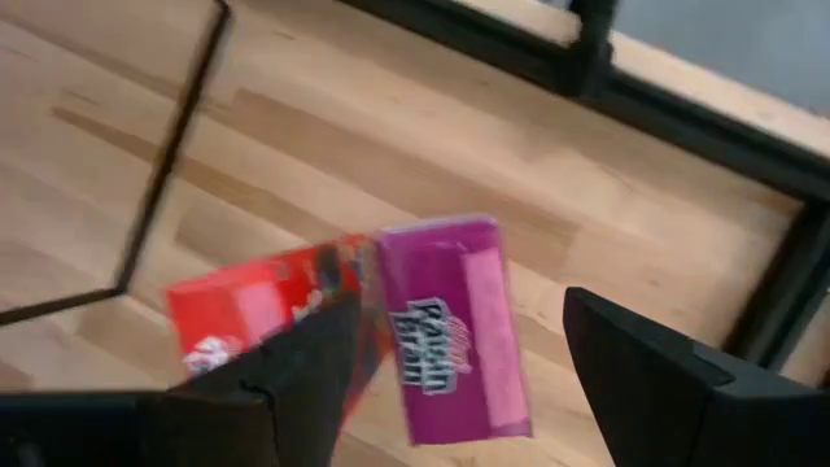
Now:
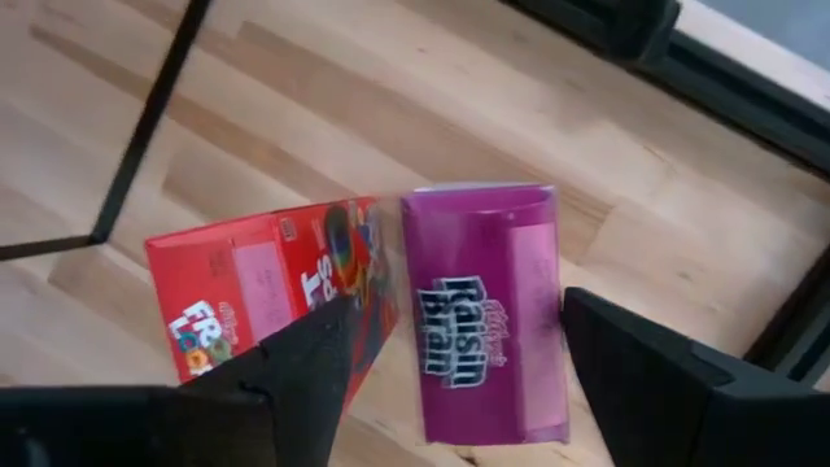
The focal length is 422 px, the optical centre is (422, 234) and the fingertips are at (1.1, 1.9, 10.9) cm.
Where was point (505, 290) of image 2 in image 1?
[465, 308]
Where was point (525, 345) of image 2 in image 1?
[486, 354]
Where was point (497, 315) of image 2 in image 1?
[458, 330]
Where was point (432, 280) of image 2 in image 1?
[401, 304]
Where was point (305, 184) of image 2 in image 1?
[301, 227]
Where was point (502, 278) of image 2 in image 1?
[462, 298]
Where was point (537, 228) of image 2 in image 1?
[486, 255]
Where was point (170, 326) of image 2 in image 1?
[186, 360]
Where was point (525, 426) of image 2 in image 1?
[493, 423]
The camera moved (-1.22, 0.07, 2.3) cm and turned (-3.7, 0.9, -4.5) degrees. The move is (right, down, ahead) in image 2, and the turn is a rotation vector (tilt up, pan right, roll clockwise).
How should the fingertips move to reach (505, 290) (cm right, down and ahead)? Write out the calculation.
Match in image 1: (465, 308)
Lens distortion: small
Without the rotation = (465, 308) rotated by (3.7, -0.9, 4.5) degrees = (453, 283)
Disparity in x = 453 - 505 = -52 px
Pixels from centre = 453 - 422 = 31 px
Depth = (focal length × move right - pixels from centre × move ahead) / disparity = (422 × (-1.22) - 31 × 2.3) / (-52) = (-514.84 - 71.3) / (-52) = -586.14 / (-52) = 11.3 cm
Right of the camera = (x - centre x) × depth / focal length = (505 - 422) × 11.3 / 422 = 2.2 cm
Down from the camera = (y - centre y) × depth / focal length = (290 - 234) × 11.3 / 422 = 1.5 cm
From the fingertips = (right, down, depth) - fingertips = (2.2, 1.5, 11.3) - (1.1, 1.9, 10.9) = (1.1, -0.4, 0.4) cm
Would closing now pinch that exact spot? yes
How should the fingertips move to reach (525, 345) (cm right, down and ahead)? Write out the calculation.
Match in image 1: (486, 354)
Lens distortion: small
Without the rotation = (486, 354) rotated by (3.7, -0.9, 4.5) degrees = (470, 329)
Disparity in x = 470 - 525 = -55 px
Pixels from centre = 470 - 422 = 48 px
Depth = (focal length × move right - pixels from centre × move ahead) / disparity = (422 × (-1.22) - 48 × 2.3) / (-55) = (-514.84 - 110.4) / (-55) = -625.24 / (-55) = 11.4 cm
Right of the camera = (x - centre x) × depth / focal length = (525 - 422) × 11.4 / 422 = 2.8 cm
Down from the camera = (y - centre y) × depth / focal length = (345 - 234) × 11.4 / 422 = 3.0 cm
From the fingertips = (right, down, depth) - fingertips = (2.8, 3.0, 11.4) - (1.1, 1.9, 10.9) = (1.7, 1.1, 0.5) cm
Would closing now pinch that exact spot? maybe
